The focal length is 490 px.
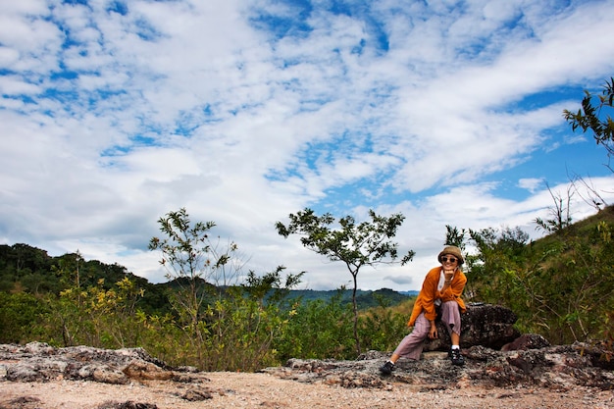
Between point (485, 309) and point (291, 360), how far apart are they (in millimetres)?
3081

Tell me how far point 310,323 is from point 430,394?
5677mm

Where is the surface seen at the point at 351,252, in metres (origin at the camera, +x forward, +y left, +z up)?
(11.30, -1.03, -1.11)

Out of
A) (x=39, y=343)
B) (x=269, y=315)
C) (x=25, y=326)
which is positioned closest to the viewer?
(x=39, y=343)

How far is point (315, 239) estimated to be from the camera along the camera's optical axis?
1137 centimetres

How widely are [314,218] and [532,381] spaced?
640cm

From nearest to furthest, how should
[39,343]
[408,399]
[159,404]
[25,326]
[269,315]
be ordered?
[159,404] → [408,399] → [39,343] → [269,315] → [25,326]

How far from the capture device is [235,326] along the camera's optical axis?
27.6 feet

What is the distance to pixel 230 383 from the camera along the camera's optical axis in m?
5.77

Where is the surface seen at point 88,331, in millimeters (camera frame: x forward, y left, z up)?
(8398, 3750, -2174)

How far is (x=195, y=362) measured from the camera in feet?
25.2

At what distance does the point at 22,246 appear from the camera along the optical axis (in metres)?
32.2

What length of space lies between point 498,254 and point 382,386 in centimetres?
400

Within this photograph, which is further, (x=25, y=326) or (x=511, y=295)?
(x=25, y=326)

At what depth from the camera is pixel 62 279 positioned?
8.52 meters

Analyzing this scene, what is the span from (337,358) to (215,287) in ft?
12.4

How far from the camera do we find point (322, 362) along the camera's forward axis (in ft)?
23.9

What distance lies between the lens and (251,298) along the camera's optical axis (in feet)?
26.1

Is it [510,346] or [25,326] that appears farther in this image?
[25,326]

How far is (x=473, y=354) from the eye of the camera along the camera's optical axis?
22.7 ft

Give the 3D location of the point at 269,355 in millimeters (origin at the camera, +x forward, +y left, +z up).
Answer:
(8664, 669, -2677)

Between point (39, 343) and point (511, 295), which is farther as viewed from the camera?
point (511, 295)

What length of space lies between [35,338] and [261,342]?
4.41 meters
